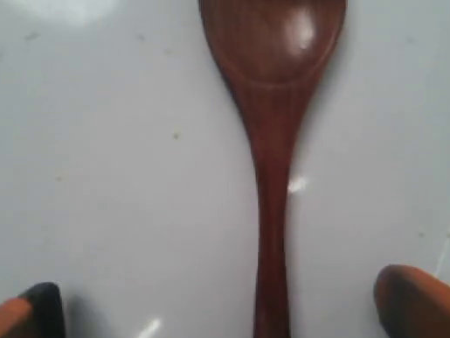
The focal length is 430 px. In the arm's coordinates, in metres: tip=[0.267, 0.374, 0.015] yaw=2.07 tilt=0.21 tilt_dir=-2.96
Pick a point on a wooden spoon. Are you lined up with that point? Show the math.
Wooden spoon: pixel (271, 218)
Where the gripper would land: (221, 286)
Error right in the image ≈ 0.014 m
Error up in the image ≈ 0.025 m
Image right, in the arm's axes = (cos(yaw), sin(yaw)) = (cos(2.07), sin(2.07)) = (-0.479, 0.878)
Image up, in the arm's axes = (-sin(yaw), cos(yaw)) = (-0.878, -0.479)
Move = error right × image right + error up × image up = 0.014 × (-0.479, 0.878) + 0.025 × (-0.878, -0.479) = (-0.029, 0.000) m
Goal = tip + move = (0.267, 0.374) + (-0.029, 0.000) = (0.238, 0.374) m
Length of the move = √((-0.029)² + 0.000²) = 0.029 m
Lined up (within 0.02 m)? 0.029 ≥ 0.02, so no
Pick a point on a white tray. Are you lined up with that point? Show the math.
White tray: pixel (100, 175)
Where the gripper would land: (221, 286)
Error right in the image ≈ -0.038 m
Error up in the image ≈ 0.035 m
Image right, in the arm's axes = (cos(yaw), sin(yaw)) = (cos(2.07), sin(2.07)) = (-0.479, 0.878)
Image up, in the arm's axes = (-sin(yaw), cos(yaw)) = (-0.878, -0.479)
Move = error right × image right + error up × image up = -0.038 × (-0.479, 0.878) + 0.035 × (-0.878, -0.479) = (-0.013, -0.050) m
Goal = tip + move = (0.267, 0.374) + (-0.013, -0.050) = (0.254, 0.324) m
Length of the move = √((-0.013)² + (-0.050)²) = 0.052 m
Lined up (within 0.02 m)? 0.052 ≥ 0.02, so no
